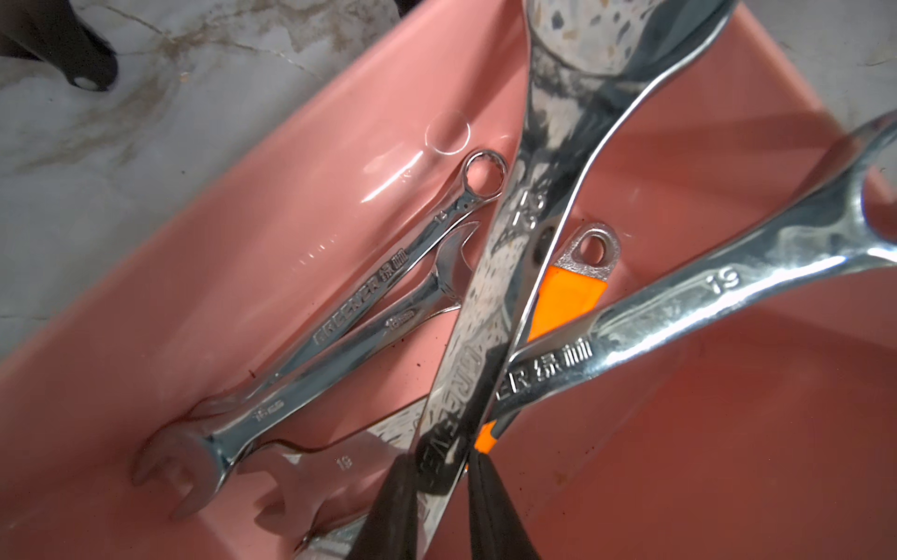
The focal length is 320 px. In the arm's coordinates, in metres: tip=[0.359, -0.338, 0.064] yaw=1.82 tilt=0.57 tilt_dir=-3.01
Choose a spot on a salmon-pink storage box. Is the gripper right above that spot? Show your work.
Salmon-pink storage box: pixel (724, 450)
Where the gripper would land: (444, 468)
Gap right in the image ~ 0.100 m
Gap up in the image ~ -0.002 m
Image right, in the arm's axes = (cos(yaw), sin(yaw)) = (cos(1.82), sin(1.82)) = (-0.247, 0.969)
Image up, in the arm's axes = (-sin(yaw), cos(yaw)) = (-0.969, -0.247)
Move = gap right * image right + gap up * image up = 0.100 * (-0.247, 0.969) + (-0.002) * (-0.969, -0.247) = (-0.023, 0.097) m
Goal = tip + move = (0.359, -0.338) + (-0.023, 0.097) = (0.336, -0.241) m
Distance to move = sqrt((-0.023)**2 + 0.097**2) = 0.100 m
Lined up (within 0.02 m)? 0.100 >= 0.02, so no
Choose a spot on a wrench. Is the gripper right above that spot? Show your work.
Wrench: pixel (207, 444)
Where the gripper would land: (444, 468)
Gap right in the image ~ -0.089 m
Gap up in the image ~ -0.001 m
Image right, in the arm's axes = (cos(yaw), sin(yaw)) = (cos(1.82), sin(1.82)) = (-0.247, 0.969)
Image up, in the arm's axes = (-sin(yaw), cos(yaw)) = (-0.969, -0.247)
Move = gap right * image right + gap up * image up = -0.089 * (-0.247, 0.969) + (-0.001) * (-0.969, -0.247) = (0.023, -0.086) m
Goal = tip + move = (0.359, -0.338) + (0.023, -0.086) = (0.382, -0.424) m
Distance to move = sqrt(0.023**2 + (-0.086)**2) = 0.089 m
Lined up (within 0.02 m)? 0.089 >= 0.02, so no
